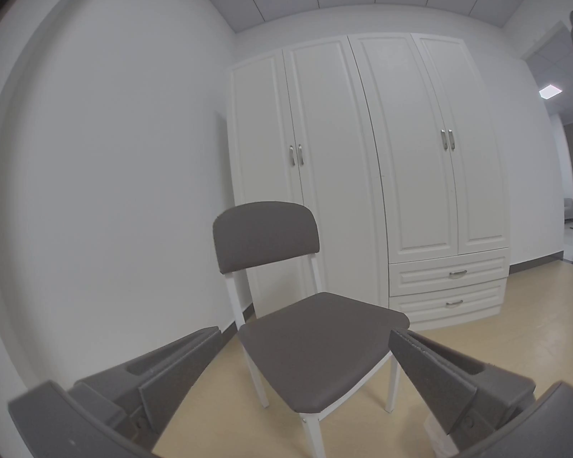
Query: Which of pixel (445, 267) and pixel (198, 353) is the camera farther from? Answer in a sentence.
Result: Ranking pixel (445, 267) and pixel (198, 353) by depth, the farther comes out as pixel (445, 267).
Query: What's the camera's distance to pixel (214, 182)? Answer in a sentence.
Result: From the viewpoint of this photo, pixel (214, 182) is 48.4 inches away.
Query: So which is further, pixel (149, 206) or pixel (211, 168)? Answer in a sentence.
Result: Of pixel (149, 206) and pixel (211, 168), the one farther from the camera is pixel (211, 168).
Query: How far from the camera would you say pixel (194, 353) is? Answer in a sentence.
Result: In camera coordinates, pixel (194, 353) has a depth of 2.7 inches.
